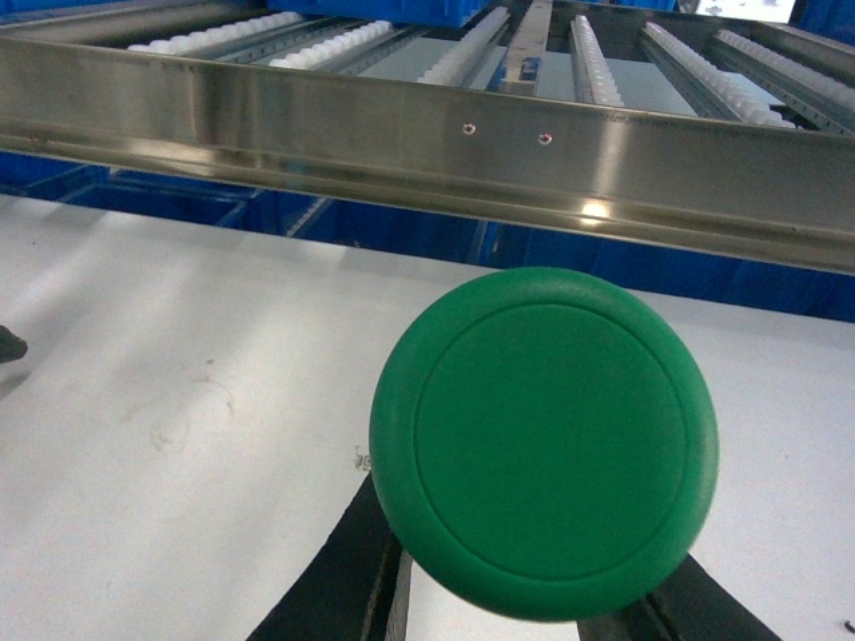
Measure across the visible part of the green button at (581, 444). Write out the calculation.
Real size ~ 4.1 cm
Edges: (369, 444), (718, 444)
Apparent size = 718 - 369 = 349 px
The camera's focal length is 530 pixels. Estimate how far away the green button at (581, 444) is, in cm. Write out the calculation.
Distance = focal length * real size / apparent size = 530 * 4.1 / 349 = 6.2 cm
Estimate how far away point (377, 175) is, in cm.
43.1
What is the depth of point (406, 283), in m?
0.49
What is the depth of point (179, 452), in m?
0.36
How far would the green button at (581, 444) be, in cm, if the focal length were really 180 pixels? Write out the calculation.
Distance = focal length * real size / apparent size = 180 * 4.1 / 349 = 2.1 cm
